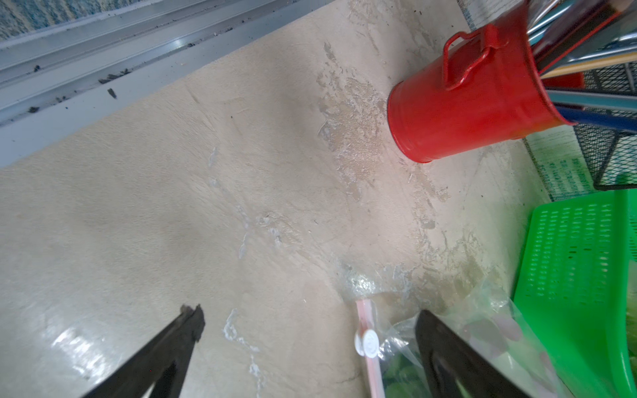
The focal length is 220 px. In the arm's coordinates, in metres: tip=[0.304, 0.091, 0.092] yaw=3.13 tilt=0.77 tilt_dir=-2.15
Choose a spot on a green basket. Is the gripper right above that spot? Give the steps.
Green basket: pixel (569, 299)
Going straight down, the gripper lands at: (259, 282)
Gap right in the image ≈ 0.335 m
Gap up in the image ≈ -0.037 m
Image right, in the arm's axes = (cos(yaw), sin(yaw)) = (cos(3.13), sin(3.13)) = (-1.000, 0.012)
Image up, in the arm's axes = (-sin(yaw), cos(yaw)) = (-0.012, -1.000)
Move = gap right · image right + gap up · image up = 0.335 · (-1.000, 0.012) + (-0.037) · (-0.012, -1.000) = (-0.335, 0.041) m
Goal = tip + move = (0.304, 0.091) + (-0.335, 0.041) = (-0.031, 0.132) m
Distance to move = √((-0.335)² + 0.041²) = 0.337 m
Lined up (within 0.02 m)? 0.337 ≥ 0.02, so no
